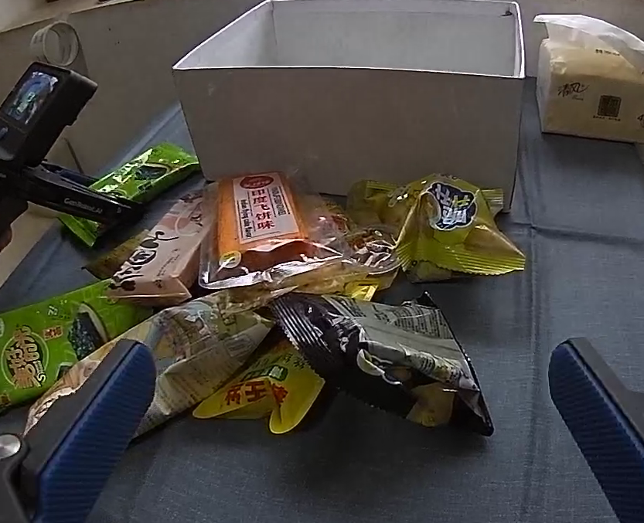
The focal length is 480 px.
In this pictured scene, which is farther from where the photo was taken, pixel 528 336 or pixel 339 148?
pixel 339 148

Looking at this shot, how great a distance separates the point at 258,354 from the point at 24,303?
0.236 metres

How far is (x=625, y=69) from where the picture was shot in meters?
0.366

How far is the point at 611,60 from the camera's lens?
375mm

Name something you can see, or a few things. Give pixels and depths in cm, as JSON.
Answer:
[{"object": "white box", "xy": [358, 104], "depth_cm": 33.8}]

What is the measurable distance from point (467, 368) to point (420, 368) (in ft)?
0.116

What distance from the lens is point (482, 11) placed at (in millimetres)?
426

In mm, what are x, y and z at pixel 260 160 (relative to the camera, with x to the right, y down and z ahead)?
(-54, -88, 409)

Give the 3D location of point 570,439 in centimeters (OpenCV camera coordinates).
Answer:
(13.7, 10.4, 22.9)

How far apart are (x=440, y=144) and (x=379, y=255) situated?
10.2cm

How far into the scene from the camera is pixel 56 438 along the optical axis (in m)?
0.074

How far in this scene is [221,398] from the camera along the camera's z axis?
0.270m

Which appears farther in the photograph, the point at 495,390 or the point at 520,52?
the point at 520,52

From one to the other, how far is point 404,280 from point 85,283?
10.32 inches

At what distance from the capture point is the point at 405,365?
22.2 cm

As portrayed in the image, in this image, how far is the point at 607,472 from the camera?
77 millimetres

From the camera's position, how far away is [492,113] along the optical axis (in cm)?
30.6

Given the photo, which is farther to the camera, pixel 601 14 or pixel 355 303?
pixel 601 14
